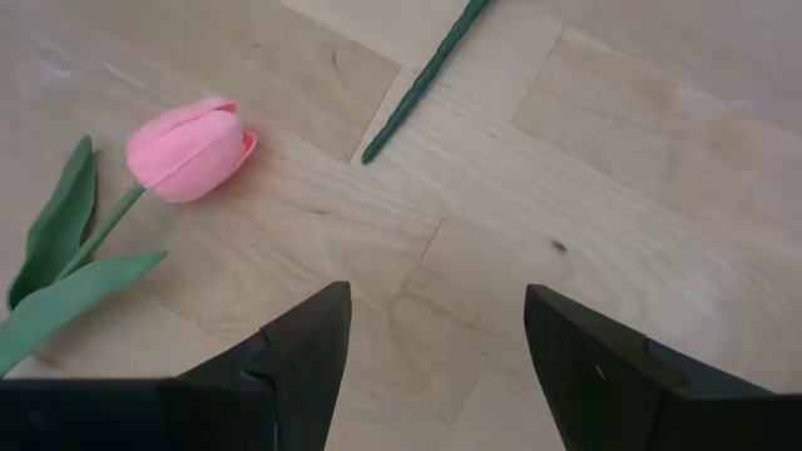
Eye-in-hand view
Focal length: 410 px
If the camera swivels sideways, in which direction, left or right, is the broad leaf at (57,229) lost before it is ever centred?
Right.
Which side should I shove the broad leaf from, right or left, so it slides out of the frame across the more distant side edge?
Left.
